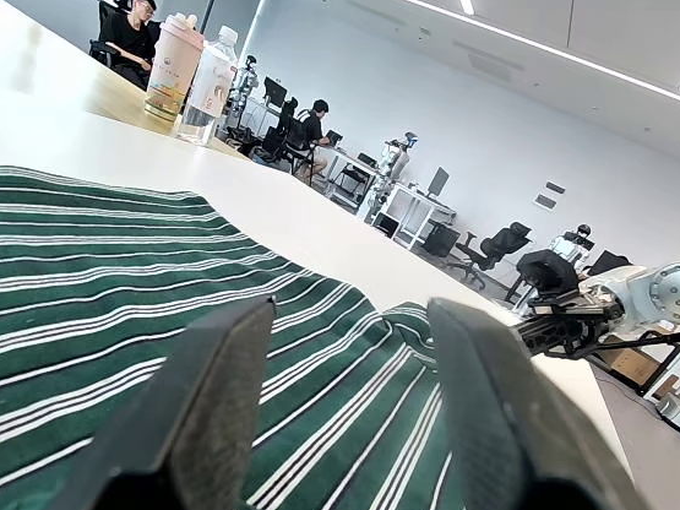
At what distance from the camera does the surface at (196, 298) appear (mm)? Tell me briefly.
The camera is separated from the surface at (196, 298) by 249 mm.

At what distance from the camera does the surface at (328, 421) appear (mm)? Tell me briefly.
The camera is separated from the surface at (328, 421) by 200 mm.

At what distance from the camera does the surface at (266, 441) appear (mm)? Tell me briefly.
The camera is separated from the surface at (266, 441) by 168 mm.

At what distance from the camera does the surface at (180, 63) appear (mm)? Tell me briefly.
The camera is separated from the surface at (180, 63) by 697 mm.

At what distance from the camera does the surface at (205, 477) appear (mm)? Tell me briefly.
The camera is separated from the surface at (205, 477) by 61 mm.

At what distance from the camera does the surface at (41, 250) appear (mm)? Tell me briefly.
The camera is separated from the surface at (41, 250) by 215 mm.

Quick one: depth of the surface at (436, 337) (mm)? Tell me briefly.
The surface at (436, 337) appears at a camera distance of 89 mm.

